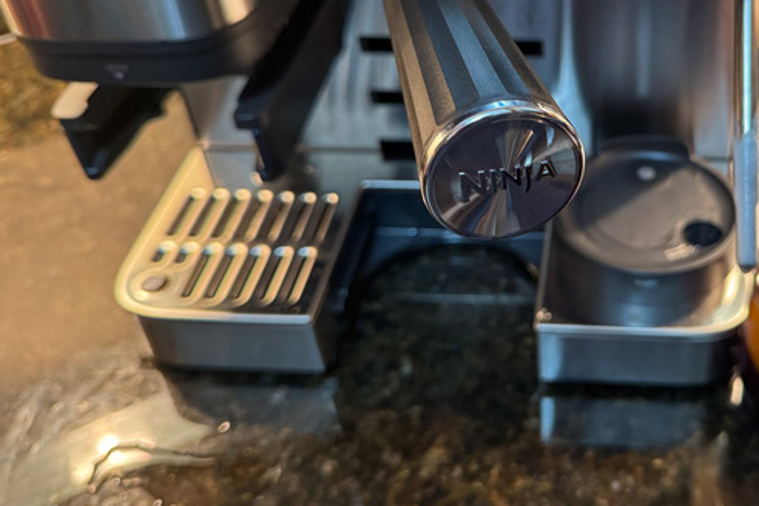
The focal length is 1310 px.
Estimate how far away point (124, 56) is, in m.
0.461
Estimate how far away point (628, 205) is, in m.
0.539
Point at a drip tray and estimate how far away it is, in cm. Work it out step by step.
Location: (236, 276)
Edges: (122, 267), (332, 283)
Apparent span = √((332 - 122)² + (283 - 267)²) = 211 px
True span ≈ 8.7 cm
Distance = focal length × true span / apparent span = 1310 × 8.7 / 211 = 54.0 cm
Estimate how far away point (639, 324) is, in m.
0.515
